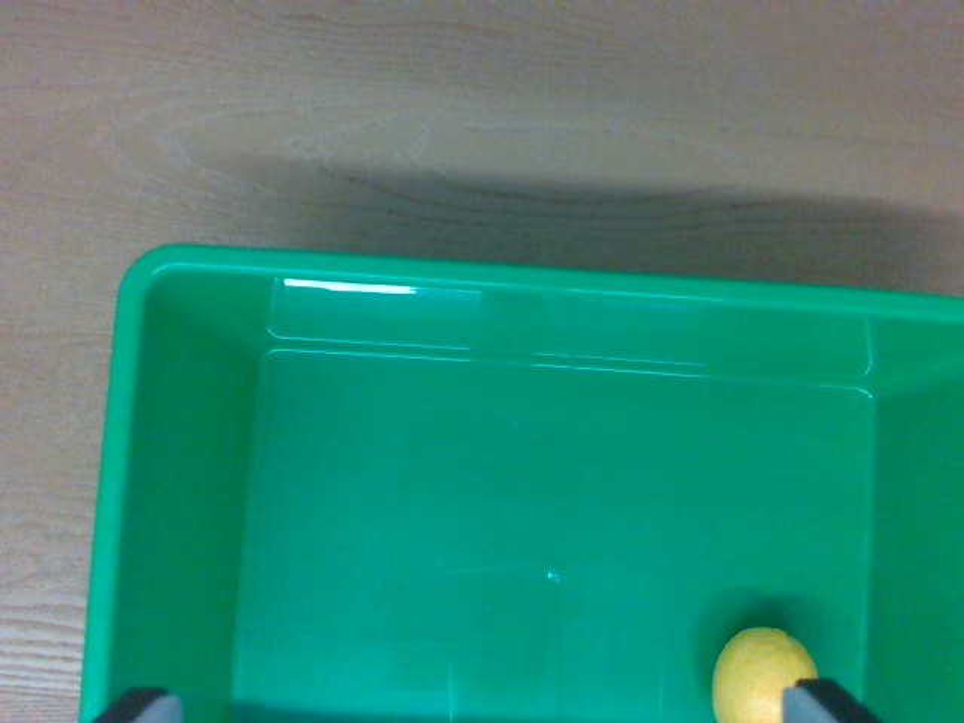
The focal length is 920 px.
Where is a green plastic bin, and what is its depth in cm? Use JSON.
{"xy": [410, 490], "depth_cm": 50.9}
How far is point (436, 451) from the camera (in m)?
0.510
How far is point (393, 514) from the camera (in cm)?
50.8
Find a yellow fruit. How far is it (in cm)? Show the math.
Pixel: (761, 661)
Opposite edges: (714, 675), (817, 675)
Apparent span = 817 - 714 = 103 px
Actual span ~ 5.1 cm
Distance from the camera = focal length * actual span / apparent span = 920 * 5.1 / 103 = 45.6 cm
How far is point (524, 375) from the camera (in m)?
0.512
